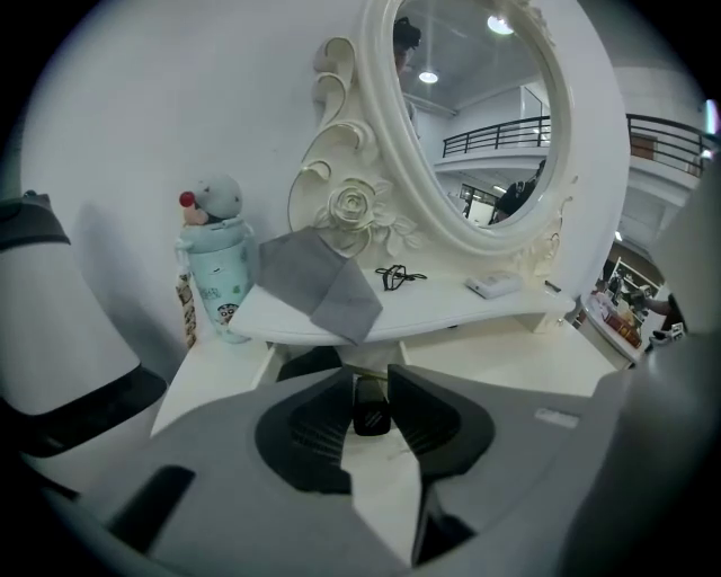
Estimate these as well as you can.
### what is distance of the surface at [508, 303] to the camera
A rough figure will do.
24 cm

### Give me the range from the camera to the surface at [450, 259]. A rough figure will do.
28 cm

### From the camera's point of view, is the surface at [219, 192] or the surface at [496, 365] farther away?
The surface at [496, 365]

